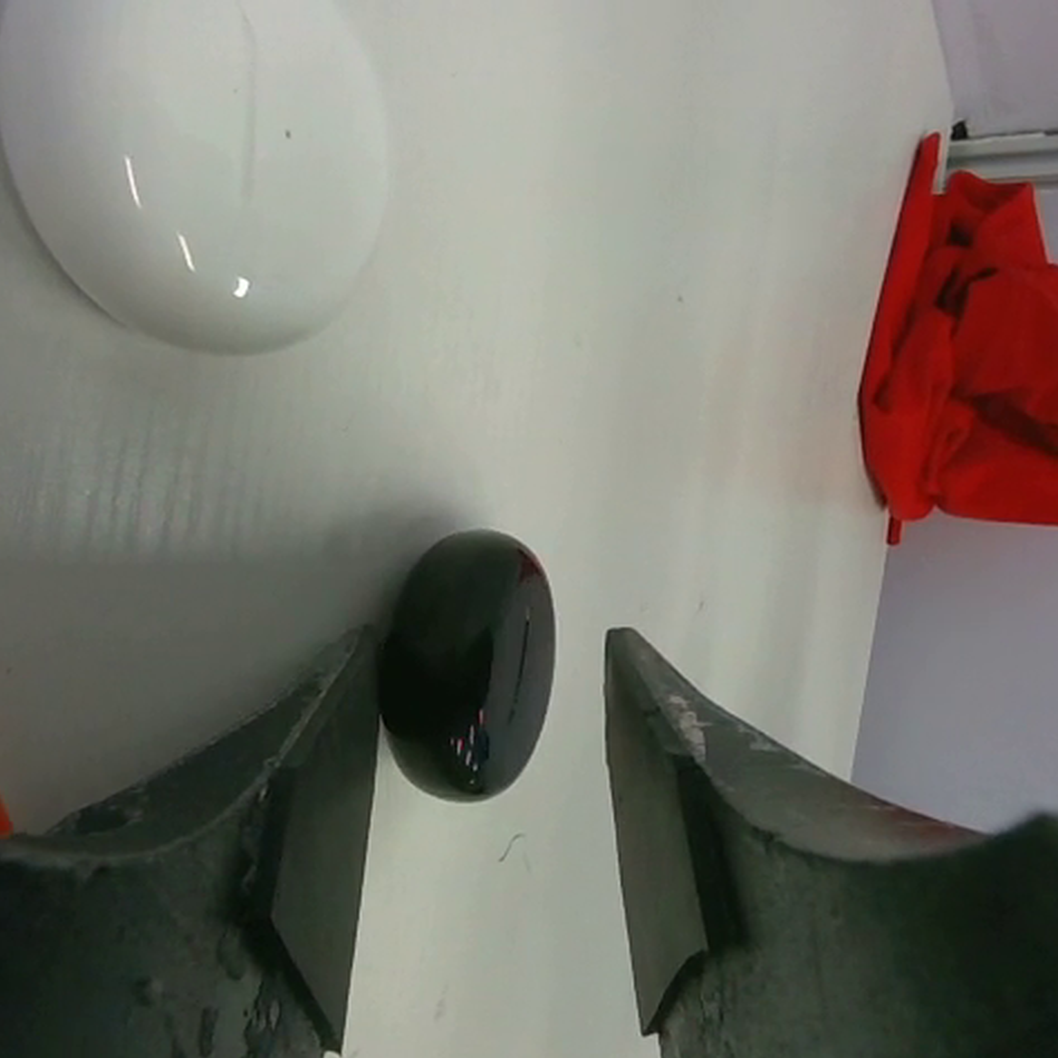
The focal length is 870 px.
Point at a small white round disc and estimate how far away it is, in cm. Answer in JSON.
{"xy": [195, 143], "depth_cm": 8.9}
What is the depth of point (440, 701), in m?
0.140
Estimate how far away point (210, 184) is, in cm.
9.2
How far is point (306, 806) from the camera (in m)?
0.085
